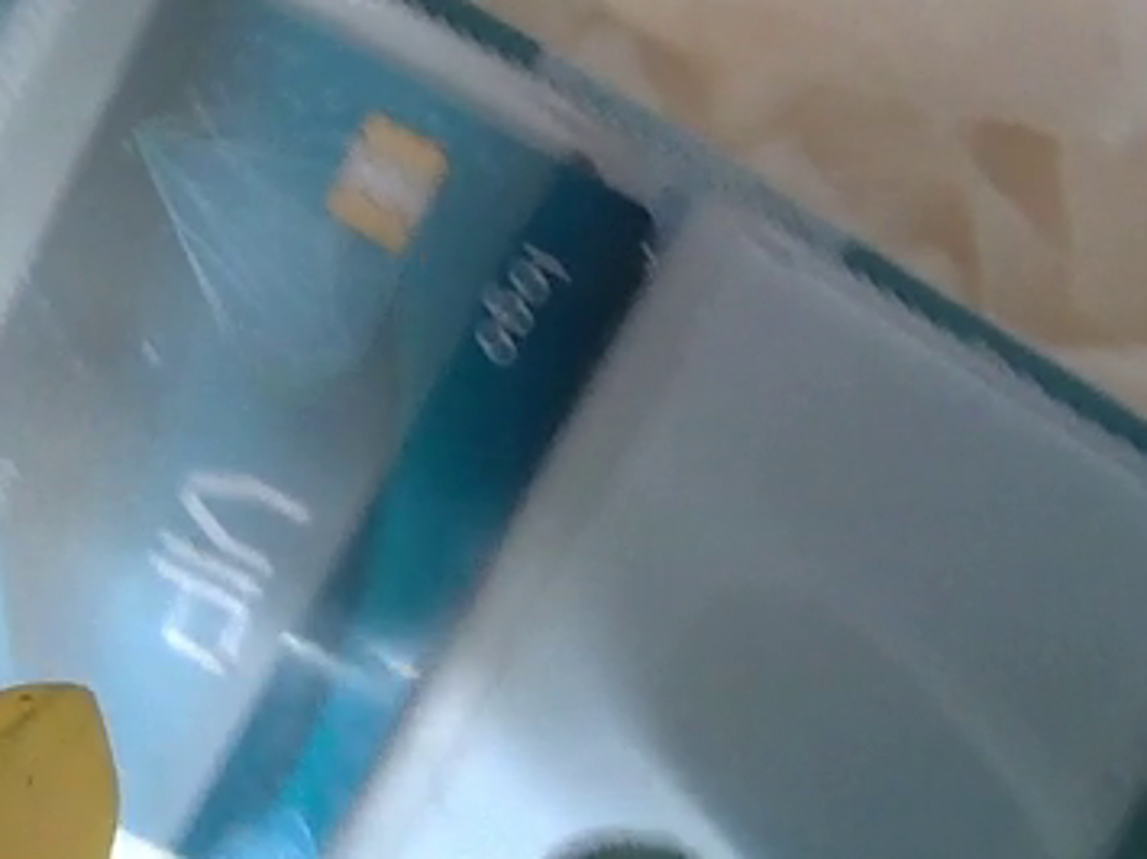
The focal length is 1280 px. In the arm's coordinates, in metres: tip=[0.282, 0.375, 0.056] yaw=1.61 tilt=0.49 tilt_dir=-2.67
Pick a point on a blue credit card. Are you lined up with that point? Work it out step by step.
Blue credit card: pixel (350, 411)
Spot straight below the gripper: (724, 631)
Offset right in the image ≈ -0.038 m
Offset up in the image ≈ 0.021 m
Image right, in the arm's axes = (cos(yaw), sin(yaw)) = (cos(1.61), sin(1.61)) = (-0.039, 0.999)
Image up, in the arm's axes = (-sin(yaw), cos(yaw)) = (-0.999, -0.039)
Move = offset right × image right + offset up × image up = -0.038 × (-0.039, 0.999) + 0.021 × (-0.999, -0.039) = (-0.019, -0.039) m
New position = tip + move = (0.282, 0.375) + (-0.019, -0.039) = (0.263, 0.336) m
Distance to move = √((-0.019)² + (-0.039)²) = 0.043 m
Lined up (within 0.02 m)? 0.043 ≥ 0.02, so no
